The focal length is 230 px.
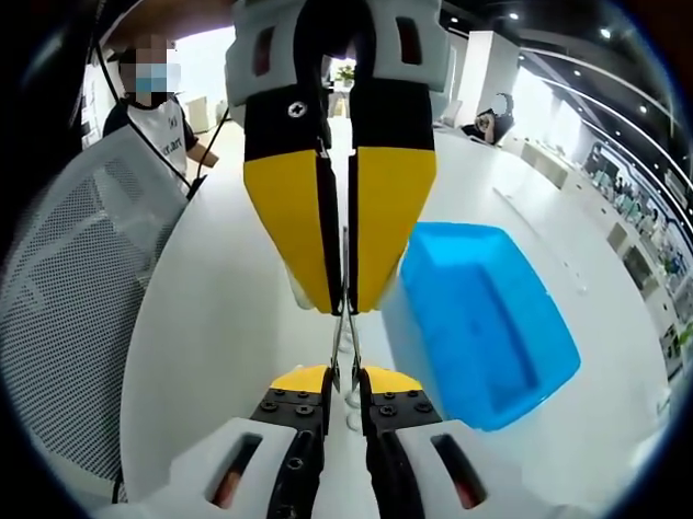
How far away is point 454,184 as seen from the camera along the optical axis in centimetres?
39.0

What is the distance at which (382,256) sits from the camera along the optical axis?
6.2 cm

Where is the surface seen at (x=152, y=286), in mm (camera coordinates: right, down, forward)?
(-195, 26, 172)

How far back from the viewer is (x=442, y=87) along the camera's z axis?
0.050 m

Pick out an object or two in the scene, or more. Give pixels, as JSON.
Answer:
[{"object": "mesh office chair", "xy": [78, 269]}, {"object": "person", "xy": [161, 117]}]

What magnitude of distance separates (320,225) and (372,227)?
0.53 inches

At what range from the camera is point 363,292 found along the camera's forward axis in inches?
2.59

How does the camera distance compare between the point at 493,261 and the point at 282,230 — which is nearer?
the point at 282,230

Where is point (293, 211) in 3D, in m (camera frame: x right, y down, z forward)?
(-0.014, -0.013, 0.059)

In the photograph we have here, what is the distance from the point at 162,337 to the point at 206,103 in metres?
3.923

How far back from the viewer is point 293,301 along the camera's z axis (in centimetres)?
18.6

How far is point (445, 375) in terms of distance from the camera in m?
0.135

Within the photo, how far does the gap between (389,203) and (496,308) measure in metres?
0.205

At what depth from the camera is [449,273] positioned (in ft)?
0.724

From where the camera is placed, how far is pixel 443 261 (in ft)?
0.719

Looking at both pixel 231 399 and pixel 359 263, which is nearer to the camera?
pixel 359 263

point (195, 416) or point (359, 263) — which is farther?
point (195, 416)

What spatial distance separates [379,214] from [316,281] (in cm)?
2.6
